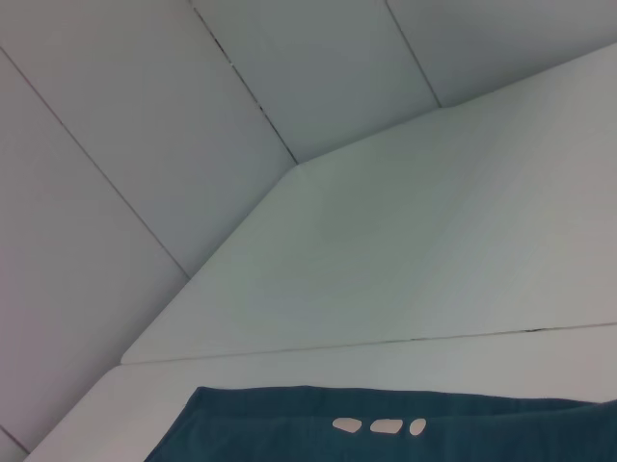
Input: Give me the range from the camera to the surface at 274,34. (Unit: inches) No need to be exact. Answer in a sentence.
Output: The surface at 274,34 sits 45 inches from the camera.
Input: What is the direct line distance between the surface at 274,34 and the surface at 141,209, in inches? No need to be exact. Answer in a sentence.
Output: The actual distance between the surface at 274,34 and the surface at 141,209 is close to 17 inches.
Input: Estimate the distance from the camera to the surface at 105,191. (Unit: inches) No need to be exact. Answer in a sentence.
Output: The surface at 105,191 is at a depth of 40 inches.
